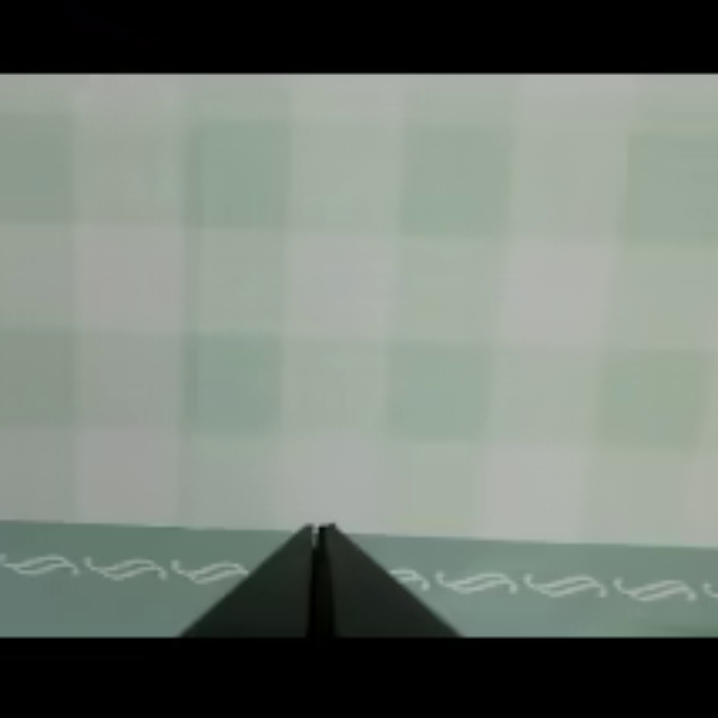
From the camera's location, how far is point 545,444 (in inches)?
12.55

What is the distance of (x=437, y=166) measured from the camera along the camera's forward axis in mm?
302

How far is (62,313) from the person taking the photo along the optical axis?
1.012 ft

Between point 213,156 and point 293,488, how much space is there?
0.451 ft

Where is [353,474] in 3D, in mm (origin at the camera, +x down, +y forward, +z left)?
(48, 319, 2)

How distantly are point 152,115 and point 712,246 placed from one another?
0.725ft

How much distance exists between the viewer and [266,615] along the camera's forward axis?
0.446 feet

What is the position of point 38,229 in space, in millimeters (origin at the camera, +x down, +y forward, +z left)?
(-52, 302, 127)

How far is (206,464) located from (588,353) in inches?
6.38

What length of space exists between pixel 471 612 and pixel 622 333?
131mm

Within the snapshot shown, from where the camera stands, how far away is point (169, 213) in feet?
0.99

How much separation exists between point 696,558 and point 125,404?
0.24 m

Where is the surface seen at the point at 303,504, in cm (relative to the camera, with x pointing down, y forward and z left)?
(6.1, 32.0, 2.3)

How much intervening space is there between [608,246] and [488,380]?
2.73 inches

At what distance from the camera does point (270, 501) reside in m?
0.32

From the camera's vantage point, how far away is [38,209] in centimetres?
30.0

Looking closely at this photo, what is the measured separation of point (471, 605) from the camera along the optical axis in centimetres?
32.7

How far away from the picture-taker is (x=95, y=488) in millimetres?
316
